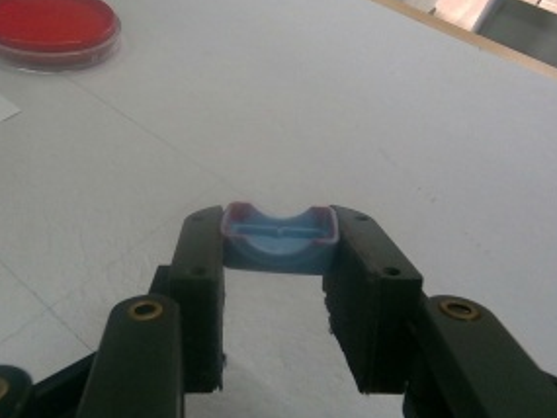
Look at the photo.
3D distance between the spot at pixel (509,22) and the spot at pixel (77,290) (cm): 172.5
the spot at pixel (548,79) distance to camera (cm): 36.9
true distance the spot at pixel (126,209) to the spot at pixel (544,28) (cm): 170.2
